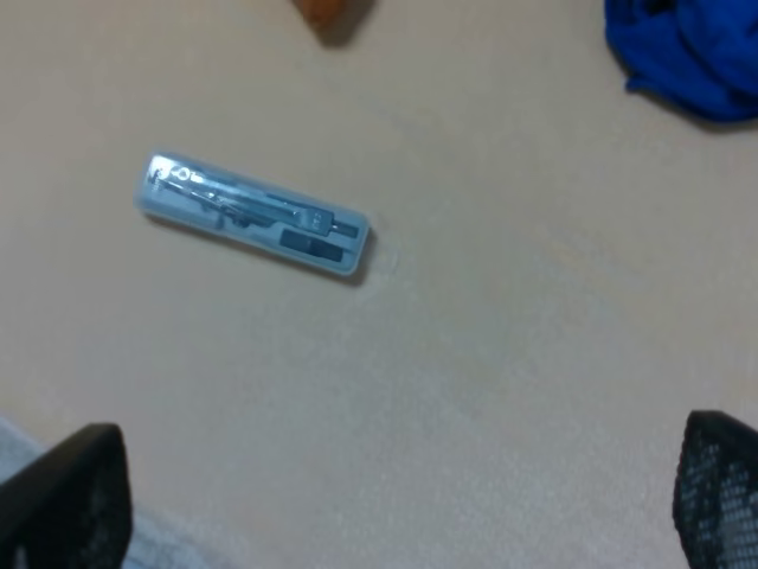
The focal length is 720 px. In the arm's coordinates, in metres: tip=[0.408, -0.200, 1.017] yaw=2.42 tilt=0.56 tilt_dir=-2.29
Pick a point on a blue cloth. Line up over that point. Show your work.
Blue cloth: pixel (688, 52)
Going straight down, the gripper lands at: (368, 420)
Gap right in the picture ~ 0.176 m
Gap up in the picture ~ 0.200 m
Picture right, in the arm's axes = (cos(yaw), sin(yaw)) = (cos(2.42), sin(2.42)) = (-0.751, 0.661)
Picture up, in the arm's axes = (-sin(yaw), cos(yaw)) = (-0.661, -0.751)
Move = gap right * picture right + gap up * picture up = 0.176 * (-0.751, 0.661) + 0.200 * (-0.661, -0.751) = (-0.264, -0.034) m
Goal = tip + move = (0.408, -0.200) + (-0.264, -0.034) = (0.144, -0.234) m
Distance to move = sqrt((-0.264)**2 + (-0.034)**2) = 0.266 m
Already lined up (within 0.02 m)? 0.266 >= 0.02, so no
